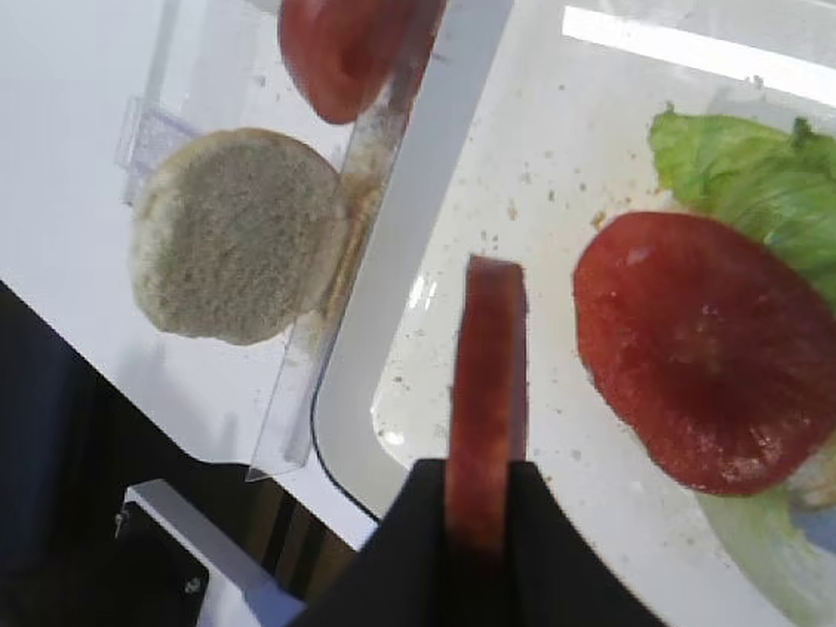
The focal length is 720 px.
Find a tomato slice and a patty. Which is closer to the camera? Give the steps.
Tomato slice: pixel (715, 372), depth ≈ 18.6 cm
Patty: pixel (488, 372), depth ≈ 10.0 cm
Depths: 10.0 < 18.6
Closer to the camera: patty
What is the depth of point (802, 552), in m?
0.187
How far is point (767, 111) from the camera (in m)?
0.209
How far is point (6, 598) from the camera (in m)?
0.354
